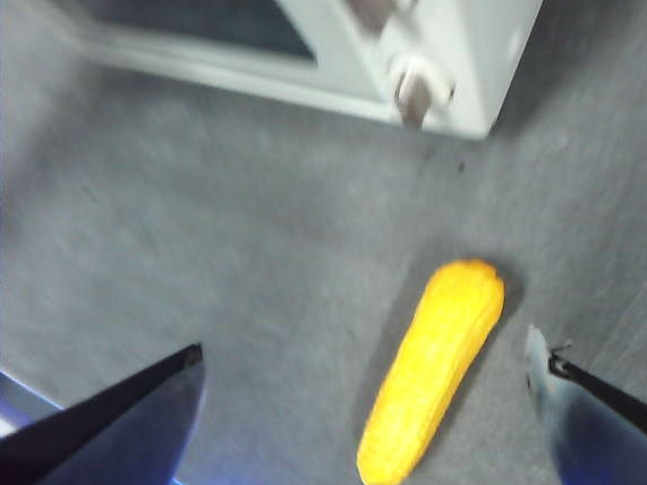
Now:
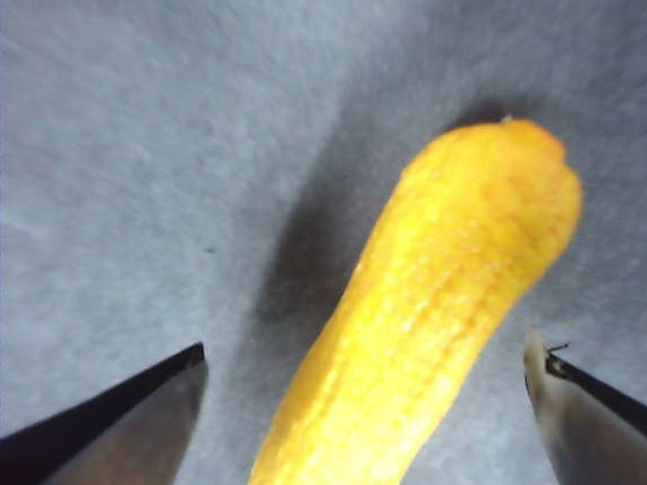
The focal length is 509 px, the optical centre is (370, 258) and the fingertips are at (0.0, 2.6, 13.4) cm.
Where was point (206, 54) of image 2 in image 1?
[354, 255]
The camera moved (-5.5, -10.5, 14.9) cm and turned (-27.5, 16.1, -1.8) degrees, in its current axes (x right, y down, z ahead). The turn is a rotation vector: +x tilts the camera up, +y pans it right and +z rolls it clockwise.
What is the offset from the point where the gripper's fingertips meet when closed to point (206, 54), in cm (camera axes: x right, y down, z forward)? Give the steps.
In image 1: (354, 255)
Lens distortion: small
Without the rotation = (354, 255) rotated by (27.5, -16.1, 1.8) degrees = (194, -24)
Parallax in y = -24 - 54 = -78 px
Pixels from centre = -24 - 258 = -282 px
Depth = (focal length * move down - pixels from centre * move ahead) / parallax = (509 * (-10.5) - (-282) * 14.9) / (-78) = (-5344.5 - (-4201.8)) / (-78) = -1142.7 / (-78) = 14.7 cm
Right of the camera = (x - centre x) * depth / focal length = (206 - 370) * 14.7 / 509 = -4.7 cm
Down from the camera = (y - centre y) * depth / focal length = (54 - 258) * 14.7 / 509 = -5.9 cm
From the fingertips = (right, down, depth) - fingertips = (-4.7, -5.9, 14.7) - (0.0, 2.6, 13.4) = (-4.7, -8.5, 1.3) cm
Between the fingers? no
